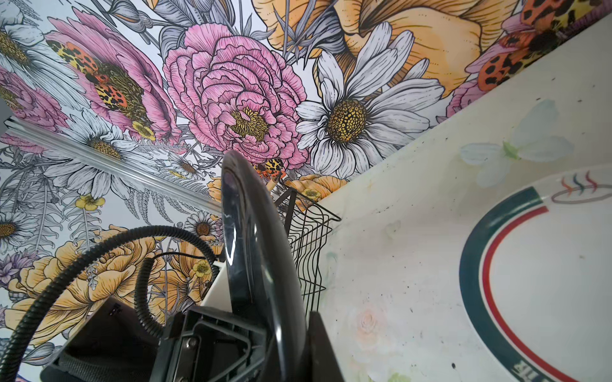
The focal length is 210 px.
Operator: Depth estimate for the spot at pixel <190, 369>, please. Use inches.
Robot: 5.8 inches
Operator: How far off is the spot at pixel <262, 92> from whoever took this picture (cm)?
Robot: 42.8 centimetres
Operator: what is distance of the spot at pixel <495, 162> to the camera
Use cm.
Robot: 28.3 centimetres
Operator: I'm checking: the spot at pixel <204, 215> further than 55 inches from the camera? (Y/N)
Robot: N
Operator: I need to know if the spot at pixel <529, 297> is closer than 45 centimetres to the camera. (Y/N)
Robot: Y
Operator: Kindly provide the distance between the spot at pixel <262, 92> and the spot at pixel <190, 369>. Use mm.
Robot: 421 millimetres
